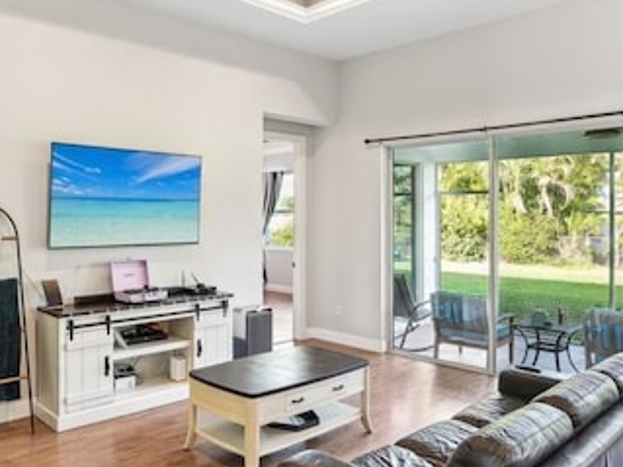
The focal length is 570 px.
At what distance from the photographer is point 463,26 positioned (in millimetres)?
5342

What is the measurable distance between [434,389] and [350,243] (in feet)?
6.48

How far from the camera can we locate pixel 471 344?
553 centimetres

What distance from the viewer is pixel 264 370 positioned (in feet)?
11.4

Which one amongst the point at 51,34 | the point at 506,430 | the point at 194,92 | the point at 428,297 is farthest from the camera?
the point at 428,297

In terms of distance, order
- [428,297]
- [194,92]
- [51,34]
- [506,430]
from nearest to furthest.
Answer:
[506,430] < [51,34] < [194,92] < [428,297]

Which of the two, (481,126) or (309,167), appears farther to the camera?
(309,167)

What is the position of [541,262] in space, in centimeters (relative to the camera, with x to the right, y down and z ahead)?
(198, 25, 521)

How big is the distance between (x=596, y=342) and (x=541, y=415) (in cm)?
327

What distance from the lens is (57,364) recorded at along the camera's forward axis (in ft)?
12.0

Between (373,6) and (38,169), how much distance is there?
298 centimetres

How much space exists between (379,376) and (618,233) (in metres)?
2.27

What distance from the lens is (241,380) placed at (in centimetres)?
327

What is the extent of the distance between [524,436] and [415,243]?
14.0ft

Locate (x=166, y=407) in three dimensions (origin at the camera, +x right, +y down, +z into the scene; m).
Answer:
(-1.11, 1.31, 4.24)

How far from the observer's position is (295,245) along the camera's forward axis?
6.69 metres

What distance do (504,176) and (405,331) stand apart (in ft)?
6.15

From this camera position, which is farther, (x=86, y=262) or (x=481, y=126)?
(x=481, y=126)

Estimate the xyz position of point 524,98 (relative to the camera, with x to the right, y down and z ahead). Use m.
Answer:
(1.82, -1.18, 5.11)

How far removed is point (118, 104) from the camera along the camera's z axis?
14.4 feet

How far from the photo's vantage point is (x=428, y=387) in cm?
494

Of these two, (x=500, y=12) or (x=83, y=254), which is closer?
(x=83, y=254)

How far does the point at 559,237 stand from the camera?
5097mm
